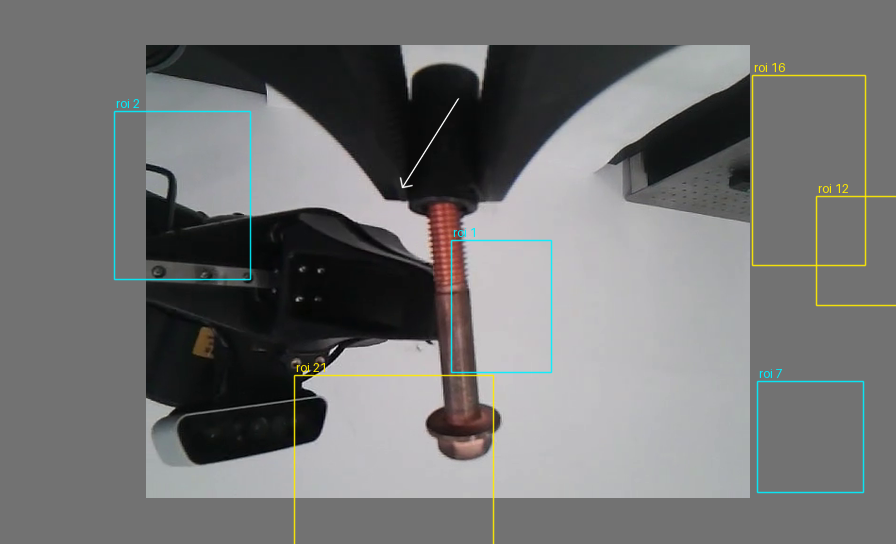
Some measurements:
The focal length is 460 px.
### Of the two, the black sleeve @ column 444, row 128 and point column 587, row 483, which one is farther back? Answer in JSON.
{"result": "point column 587, row 483"}

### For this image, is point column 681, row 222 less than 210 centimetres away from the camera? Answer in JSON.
{"result": true}

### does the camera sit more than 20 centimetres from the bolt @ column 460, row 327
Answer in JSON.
{"result": false}

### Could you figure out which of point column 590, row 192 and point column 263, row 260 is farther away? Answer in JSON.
{"result": "point column 590, row 192"}

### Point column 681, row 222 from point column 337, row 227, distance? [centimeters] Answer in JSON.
{"result_cm": 84.2}

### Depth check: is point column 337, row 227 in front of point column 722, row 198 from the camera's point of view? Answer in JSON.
{"result": true}

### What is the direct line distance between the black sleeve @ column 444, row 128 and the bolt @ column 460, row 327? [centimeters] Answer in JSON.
{"result_cm": 4.5}

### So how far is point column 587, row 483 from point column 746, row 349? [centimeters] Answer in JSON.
{"result_cm": 40.6}

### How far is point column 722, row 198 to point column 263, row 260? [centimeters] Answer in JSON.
{"result_cm": 85.6}

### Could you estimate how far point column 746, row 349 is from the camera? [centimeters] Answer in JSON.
{"result_cm": 86.5}

